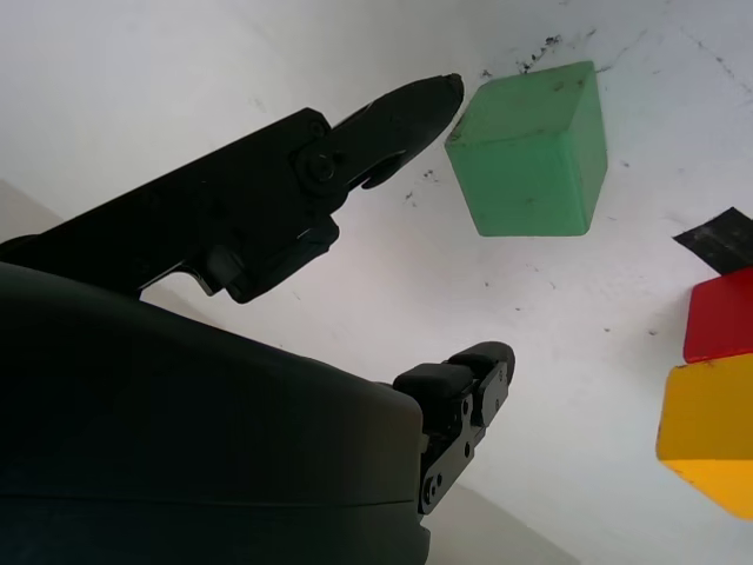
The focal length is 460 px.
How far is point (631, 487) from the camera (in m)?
0.45
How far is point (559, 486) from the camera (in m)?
0.53
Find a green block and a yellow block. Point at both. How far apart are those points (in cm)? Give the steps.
Green block: at (532, 148), depth ≈ 16.2 cm
Yellow block: at (710, 434), depth ≈ 17.8 cm
Offset in the image plane ≈ 12.9 cm
Depth offset = 17.8 - 16.2 = 1.6 cm
Distance = √(offset in the image plane² + depth offset²) = √(12.9² + 1.6²) = 13.0 cm
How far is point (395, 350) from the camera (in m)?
0.45
